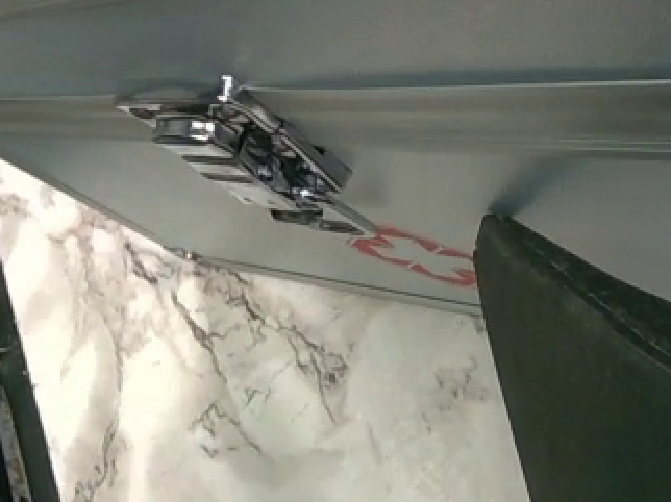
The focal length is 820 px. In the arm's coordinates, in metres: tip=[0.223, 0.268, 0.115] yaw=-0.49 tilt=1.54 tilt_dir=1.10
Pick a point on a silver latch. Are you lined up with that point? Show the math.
Silver latch: pixel (226, 136)
Spot straight below the gripper: (475, 401)
Error right in the image ≈ 0.015 m, ignoring height (the point only appears left of the landing spot because of the viewpoint)
Error up in the image ≈ 0.004 m
Image right, in the arm's axes = (cos(yaw), sin(yaw)) = (cos(-0.49), sin(-0.49)) = (0.882, -0.471)
Image up, in the arm's axes = (-sin(yaw), cos(yaw)) = (0.471, 0.882)
Move = error right × image right + error up × image up = 0.015 × (0.882, -0.471) + 0.004 × (0.471, 0.882) = (0.015, -0.004) m
Goal = tip + move = (0.223, 0.268) + (0.015, -0.004) = (0.238, 0.264) m
Length of the move = √(0.015² + (-0.004)²) = 0.016 m
Lined up (within 0.02 m)? 0.016 < 0.02, so yes
